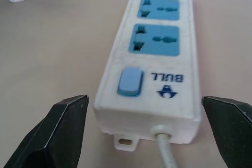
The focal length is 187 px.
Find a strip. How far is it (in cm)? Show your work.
Location: (151, 60)
Opposite edges: (106, 65), (197, 56)
Size in the image = √((197 - 106)² + (65 - 56)²) = 91 px
Physical size ≈ 6.5 cm
Depth = focal length × physical size / size in the image = 187 × 6.5 / 91 = 13.4 cm
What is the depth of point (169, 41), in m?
0.150
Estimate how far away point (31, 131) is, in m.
0.063
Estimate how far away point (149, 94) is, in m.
0.112
